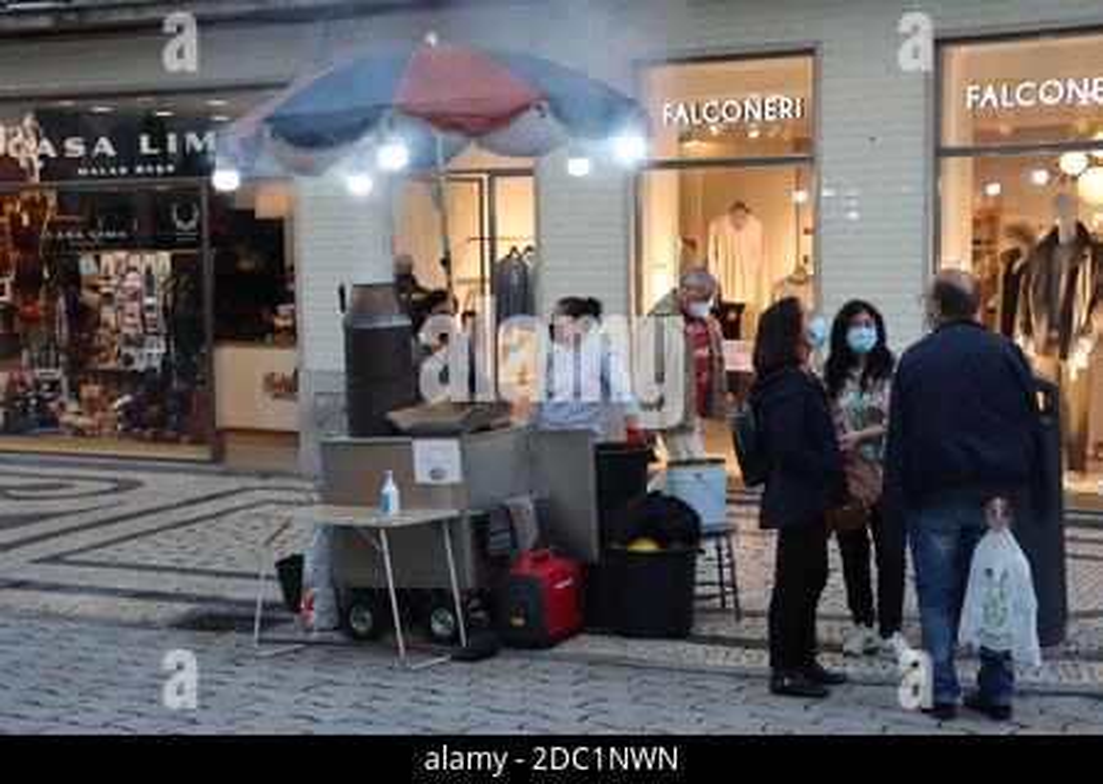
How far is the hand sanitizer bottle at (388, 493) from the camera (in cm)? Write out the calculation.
Opposite edges: (388, 470), (390, 517)
Actual size ≈ 22.6 cm
Size in the image = sqrt((390 - 388)^2 + (517 - 470)^2) = 47 px
Focal length ≈ 1550 px
Depth = focal length * actual size / size in the image = 1550 * 22.6 / 47 = 745.3 cm
